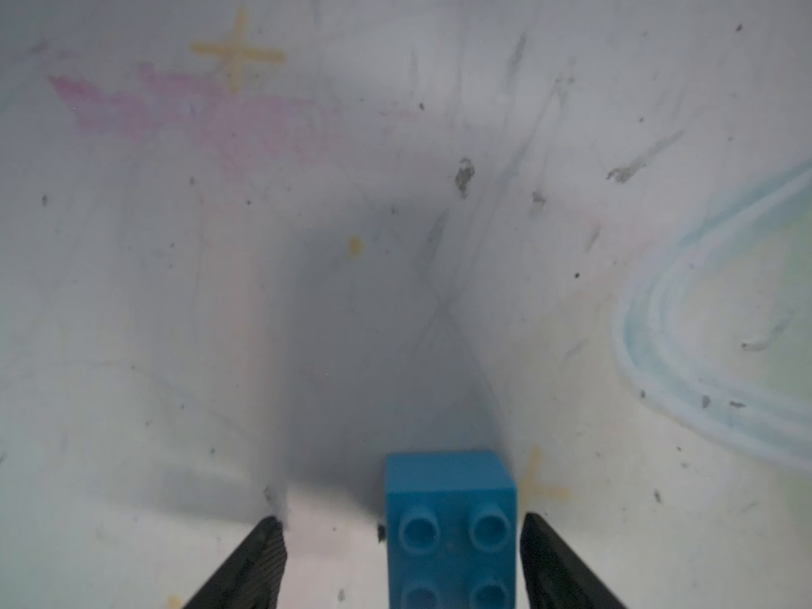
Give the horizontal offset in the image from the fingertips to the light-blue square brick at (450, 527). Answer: My estimate is 1.2 cm to the right.
